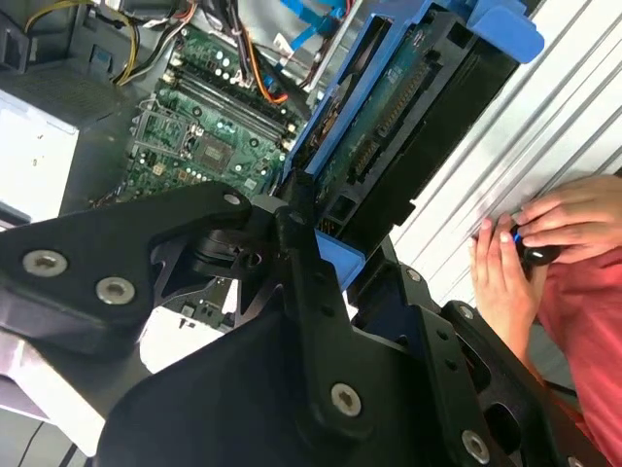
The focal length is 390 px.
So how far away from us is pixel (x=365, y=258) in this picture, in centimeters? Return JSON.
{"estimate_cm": 13.3}
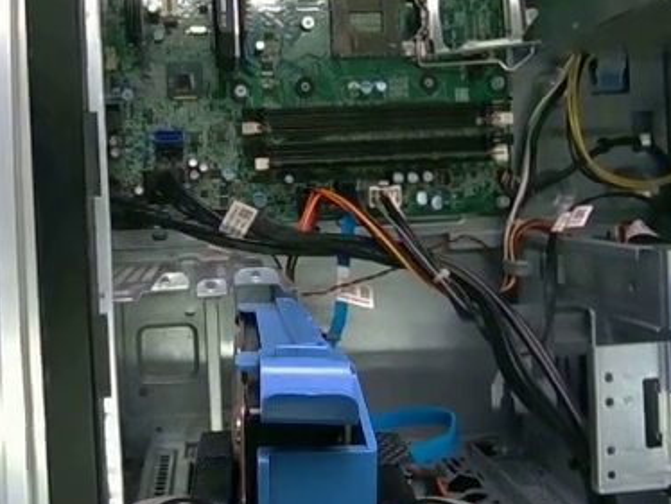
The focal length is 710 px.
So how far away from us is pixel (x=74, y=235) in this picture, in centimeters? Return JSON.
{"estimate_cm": 25.6}
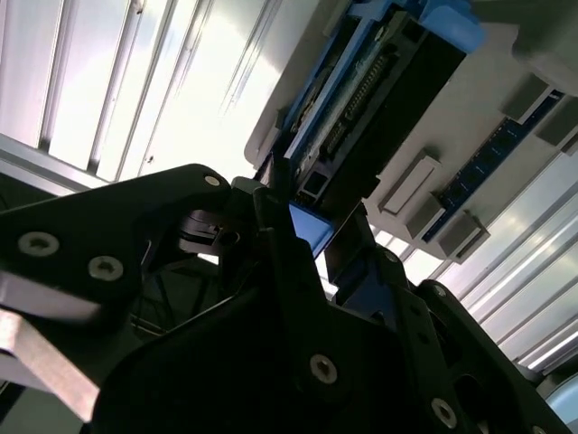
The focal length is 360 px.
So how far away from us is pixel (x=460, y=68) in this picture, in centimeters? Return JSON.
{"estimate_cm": 24.0}
